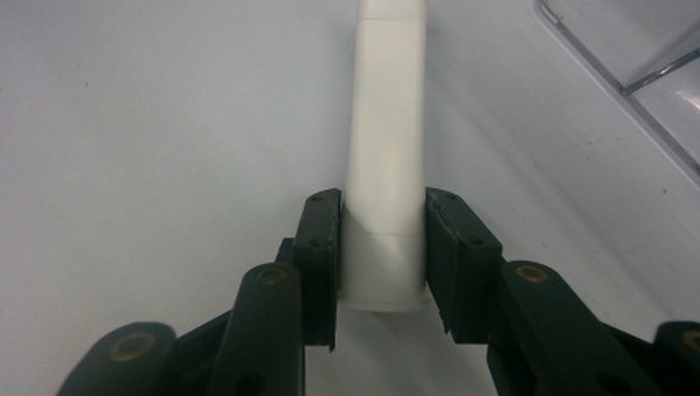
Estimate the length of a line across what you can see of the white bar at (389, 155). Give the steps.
True span ≈ 1.7 cm
Opposite edges: (349, 155), (421, 155)
Span in the image = 421 - 349 = 72 px
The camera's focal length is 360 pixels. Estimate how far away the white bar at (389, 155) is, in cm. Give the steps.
Depth = focal length × true span / span in the image = 360 × 1.7 / 72 = 8.5 cm
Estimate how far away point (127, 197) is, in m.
0.118
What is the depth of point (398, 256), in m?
0.082
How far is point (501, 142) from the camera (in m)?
0.112
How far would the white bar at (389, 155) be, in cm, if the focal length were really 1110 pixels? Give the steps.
Depth = focal length × true span / span in the image = 1110 × 1.7 / 72 = 26.2 cm
